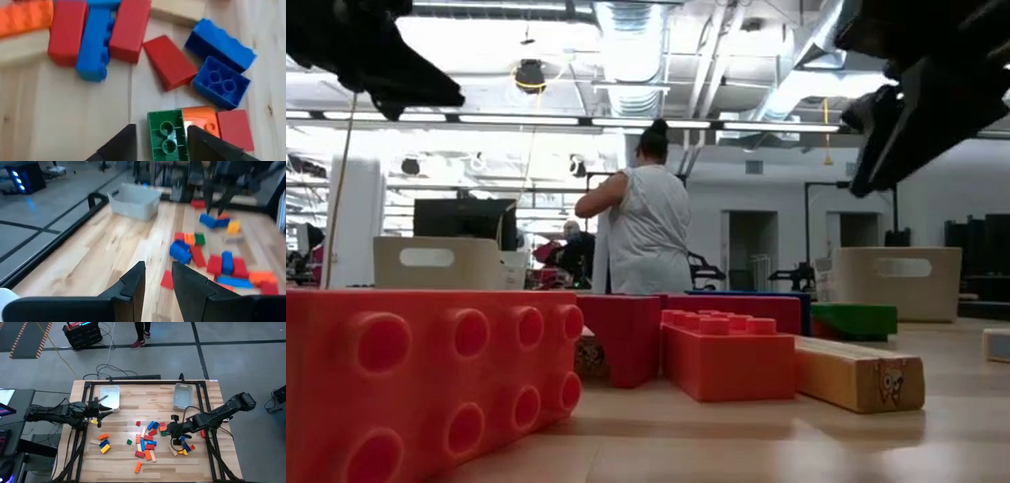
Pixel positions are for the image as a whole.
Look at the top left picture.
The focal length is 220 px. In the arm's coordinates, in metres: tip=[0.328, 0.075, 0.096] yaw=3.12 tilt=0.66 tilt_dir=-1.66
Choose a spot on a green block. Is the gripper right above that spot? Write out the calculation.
Green block: at (168, 138)
Going straight down, the gripper lands at: (150, 146)
Error right in the picture ~ 0.016 m
Error up in the picture ~ 0.007 m
Picture right, in the arm's axes = (cos(yaw), sin(yaw)) = (cos(3.12), sin(3.12)) = (-1.000, 0.022)
Picture up, in the arm's axes = (-sin(yaw), cos(yaw)) = (-0.022, -1.000)
Move = error right * picture right + error up * picture up = 0.016 * (-1.000, 0.022) + 0.007 * (-0.022, -1.000) = (-0.016, -0.007) m
New position = tip + move = (0.328, 0.075) + (-0.016, -0.007) = (0.312, 0.068) m
Length of the move = sqrt((-0.016)**2 + (-0.007)**2) = 0.017 m
Lined up (within 0.02 m)? 0.017 < 0.02, so yes
